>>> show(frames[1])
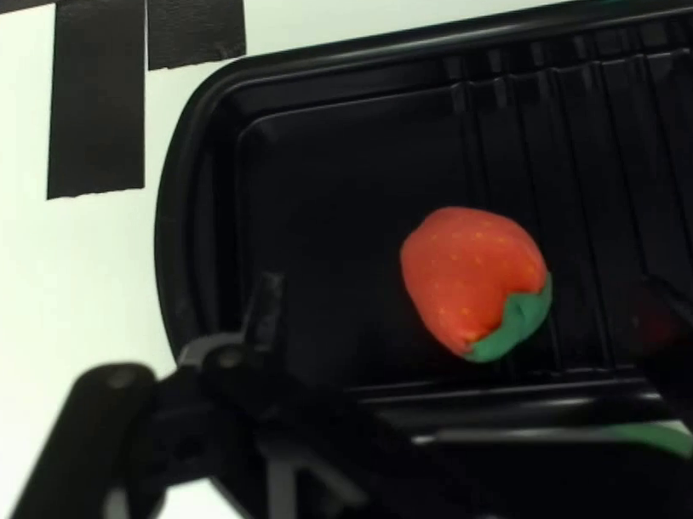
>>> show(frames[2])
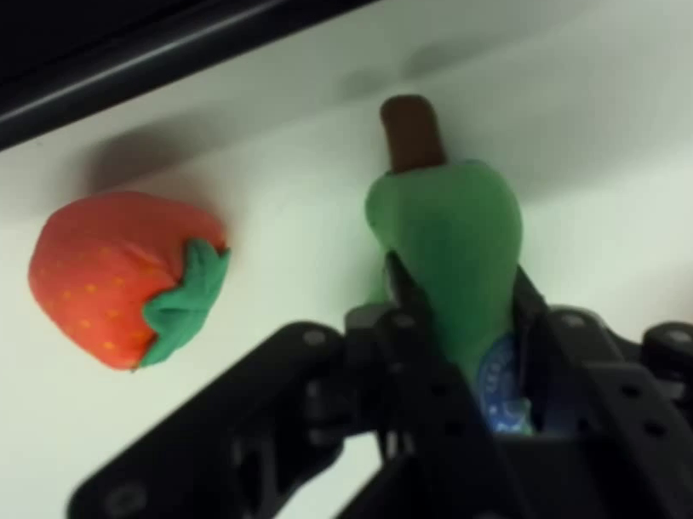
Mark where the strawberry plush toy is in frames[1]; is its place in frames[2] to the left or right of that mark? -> left
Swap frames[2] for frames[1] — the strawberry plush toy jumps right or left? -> right
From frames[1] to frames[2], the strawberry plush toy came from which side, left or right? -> right
